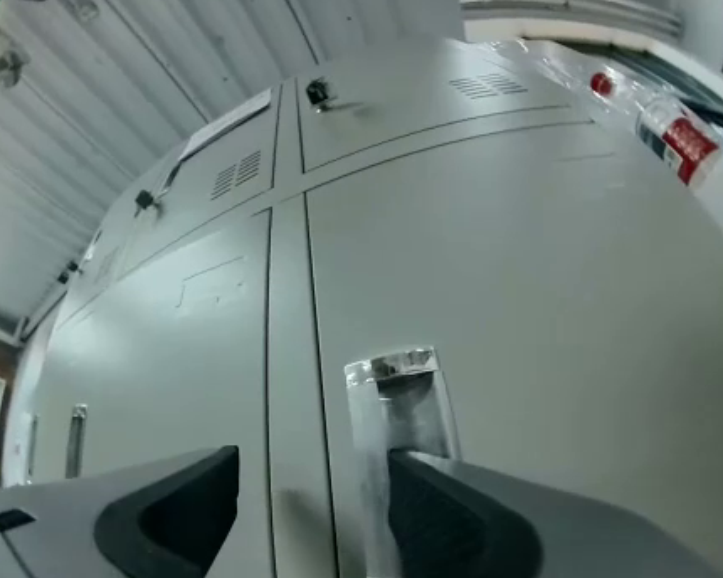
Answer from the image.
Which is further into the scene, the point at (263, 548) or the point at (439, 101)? point at (439, 101)
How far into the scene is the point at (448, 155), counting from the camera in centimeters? 17.7
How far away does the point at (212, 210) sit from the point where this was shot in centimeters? 23.5
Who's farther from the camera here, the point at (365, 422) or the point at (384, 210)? point at (384, 210)
